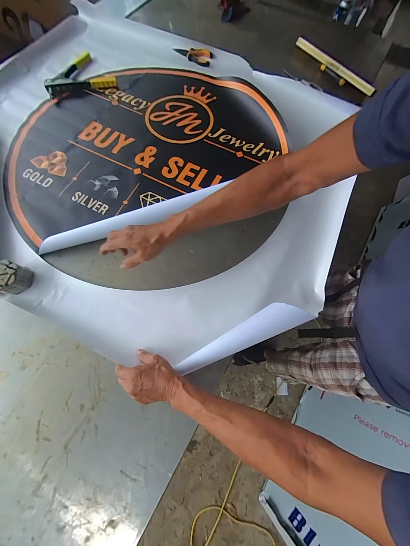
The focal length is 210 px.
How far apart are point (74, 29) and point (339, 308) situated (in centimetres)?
142.2

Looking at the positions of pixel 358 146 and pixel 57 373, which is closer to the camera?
pixel 358 146

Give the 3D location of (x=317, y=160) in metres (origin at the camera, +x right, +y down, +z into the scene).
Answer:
(0.150, -0.151, 0.281)

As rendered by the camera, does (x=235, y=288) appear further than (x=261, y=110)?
No

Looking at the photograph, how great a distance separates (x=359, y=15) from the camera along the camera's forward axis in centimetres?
106.9

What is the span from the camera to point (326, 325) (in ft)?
2.103

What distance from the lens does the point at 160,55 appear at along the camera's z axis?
33.47 inches

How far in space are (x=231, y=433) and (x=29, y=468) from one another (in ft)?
1.379

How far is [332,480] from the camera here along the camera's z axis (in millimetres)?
239

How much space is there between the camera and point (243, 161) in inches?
27.33

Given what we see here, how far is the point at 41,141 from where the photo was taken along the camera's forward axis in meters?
0.664

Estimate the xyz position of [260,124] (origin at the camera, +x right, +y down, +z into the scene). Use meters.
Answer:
(0.187, -0.500, 0.707)

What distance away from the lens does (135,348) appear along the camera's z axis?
0.479 metres

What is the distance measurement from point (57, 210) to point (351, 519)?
816 millimetres

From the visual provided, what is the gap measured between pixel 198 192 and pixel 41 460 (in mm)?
685

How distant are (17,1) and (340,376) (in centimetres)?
228.6

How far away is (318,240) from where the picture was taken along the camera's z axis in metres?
0.552

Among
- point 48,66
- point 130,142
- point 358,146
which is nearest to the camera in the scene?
point 358,146

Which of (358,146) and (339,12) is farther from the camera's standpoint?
(339,12)

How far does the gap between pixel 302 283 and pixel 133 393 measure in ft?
1.547

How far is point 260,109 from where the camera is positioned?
714mm

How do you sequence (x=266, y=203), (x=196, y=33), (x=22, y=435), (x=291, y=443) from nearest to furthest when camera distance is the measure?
(x=291, y=443)
(x=266, y=203)
(x=22, y=435)
(x=196, y=33)

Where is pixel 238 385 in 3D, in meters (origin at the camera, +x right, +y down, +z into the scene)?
(0.182, 0.614, 1.145)
